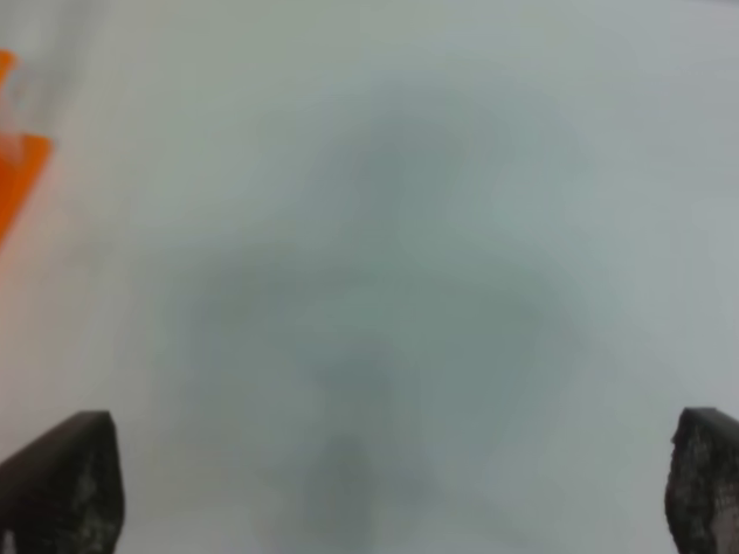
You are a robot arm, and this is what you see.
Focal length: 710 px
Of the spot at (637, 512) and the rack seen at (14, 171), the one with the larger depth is the rack seen at (14, 171).
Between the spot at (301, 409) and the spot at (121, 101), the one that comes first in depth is the spot at (301, 409).
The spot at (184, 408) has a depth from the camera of 246 mm.
